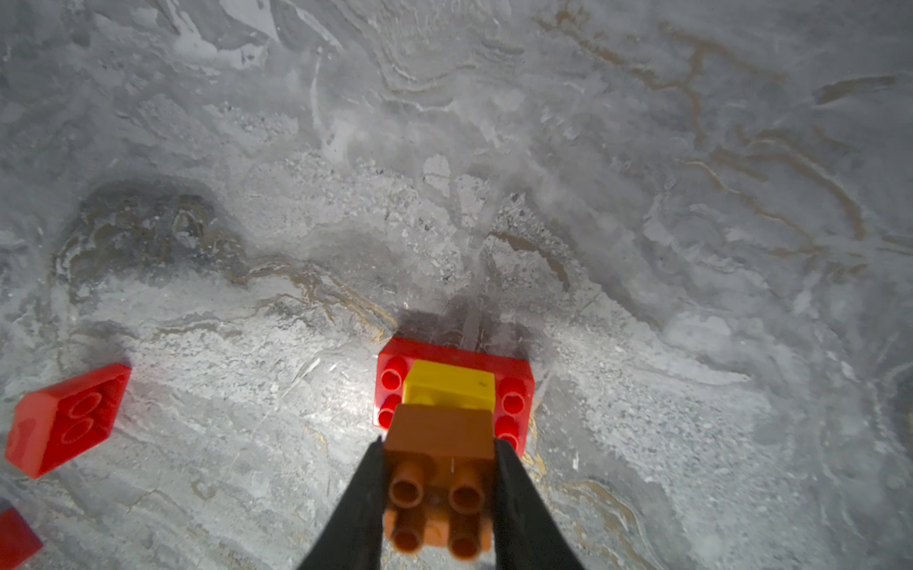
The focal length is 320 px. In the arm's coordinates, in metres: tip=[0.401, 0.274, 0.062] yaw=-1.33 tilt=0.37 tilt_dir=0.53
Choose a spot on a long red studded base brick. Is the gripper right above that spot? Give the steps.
Long red studded base brick: at (454, 353)
Going straight down, the gripper lands at: (444, 460)
Gap right in the image: about 0.000 m
Gap up in the image: about 0.016 m
Image right, in the arm's axes = (cos(yaw), sin(yaw)) = (cos(-1.33), sin(-1.33)) = (0.238, -0.971)
Image up, in the arm's axes = (-sin(yaw), cos(yaw)) = (0.971, 0.238)
Move = gap right * image right + gap up * image up = 0.000 * (0.238, -0.971) + 0.016 * (0.971, 0.238) = (0.016, 0.004) m
New position = tip + move = (0.401, 0.274) + (0.016, 0.004) = (0.417, 0.278) m
Length of the move = sqrt(0.016^2 + 0.004^2) = 0.016 m
Lined up (within 0.02 m)? 0.016 < 0.02, so yes
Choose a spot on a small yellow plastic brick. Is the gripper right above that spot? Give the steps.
Small yellow plastic brick: at (446, 384)
Going straight down, the gripper lands at: (444, 460)
Gap right in the image: about -0.001 m
Gap up in the image: about 0.017 m
Image right, in the arm's axes = (cos(yaw), sin(yaw)) = (cos(-1.33), sin(-1.33)) = (0.238, -0.971)
Image up, in the arm's axes = (-sin(yaw), cos(yaw)) = (0.971, 0.238)
Move = gap right * image right + gap up * image up = -0.001 * (0.238, -0.971) + 0.017 * (0.971, 0.238) = (0.016, 0.005) m
New position = tip + move = (0.401, 0.274) + (0.016, 0.005) = (0.417, 0.279) m
Length of the move = sqrt(0.016^2 + 0.005^2) = 0.017 m
Lined up (within 0.02 m)? 0.017 < 0.02, so yes
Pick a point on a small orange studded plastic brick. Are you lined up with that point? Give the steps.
Small orange studded plastic brick: at (439, 429)
Going straight down, the gripper lands at: (444, 460)
Gap right in the image: about -0.001 m
Gap up in the image: about 0.012 m
Image right, in the arm's axes = (cos(yaw), sin(yaw)) = (cos(-1.33), sin(-1.33)) = (0.238, -0.971)
Image up, in the arm's axes = (-sin(yaw), cos(yaw)) = (0.971, 0.238)
Move = gap right * image right + gap up * image up = -0.001 * (0.238, -0.971) + 0.012 * (0.971, 0.238) = (0.011, 0.004) m
New position = tip + move = (0.401, 0.274) + (0.011, 0.004) = (0.412, 0.278) m
Length of the move = sqrt(0.011^2 + 0.004^2) = 0.012 m
Lined up (within 0.02 m)? 0.012 < 0.02, so yes
